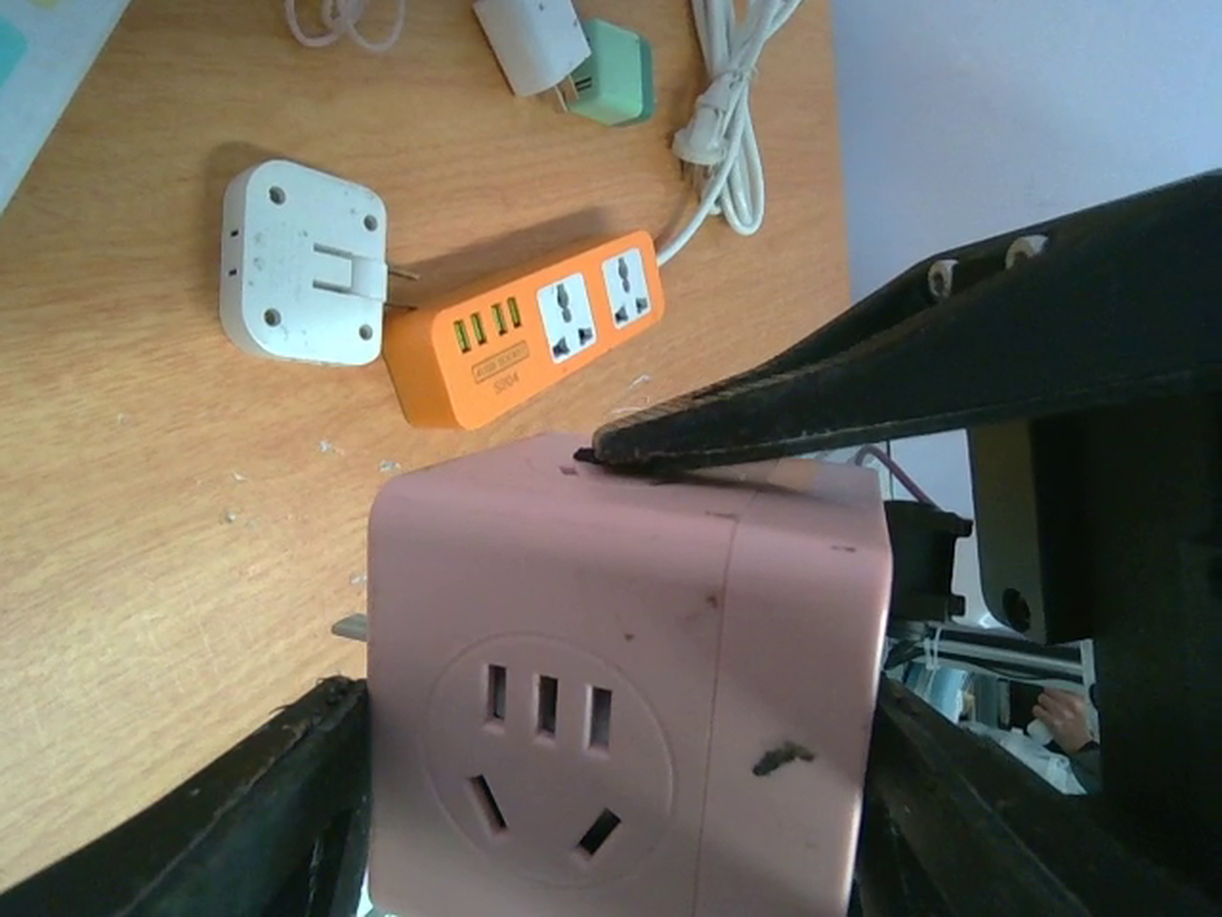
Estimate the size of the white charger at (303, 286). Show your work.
Real span ~ 6.4 cm
Edges: (300, 360), (308, 170)
Span in pixels = sqrt((308 - 300)**2 + (360 - 170)**2) = 190 px
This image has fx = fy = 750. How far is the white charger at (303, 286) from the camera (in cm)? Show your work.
Distance from the camera = focal length * real span / span in pixels = 750 * 6.4 / 190 = 25.3 cm
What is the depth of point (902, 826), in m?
0.074
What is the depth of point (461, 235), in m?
0.325
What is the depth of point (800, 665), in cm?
7.3
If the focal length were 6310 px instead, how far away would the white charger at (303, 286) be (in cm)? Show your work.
Distance from the camera = focal length * real span / span in pixels = 6310 * 6.4 / 190 = 212.5 cm
